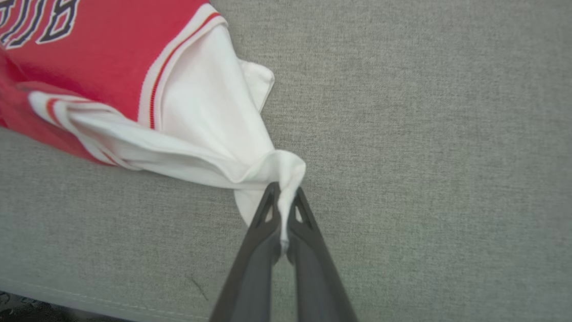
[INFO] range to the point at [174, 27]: 5.6 inches
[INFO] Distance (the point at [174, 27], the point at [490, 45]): 7.6 inches
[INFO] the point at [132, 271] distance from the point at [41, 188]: 3.2 inches
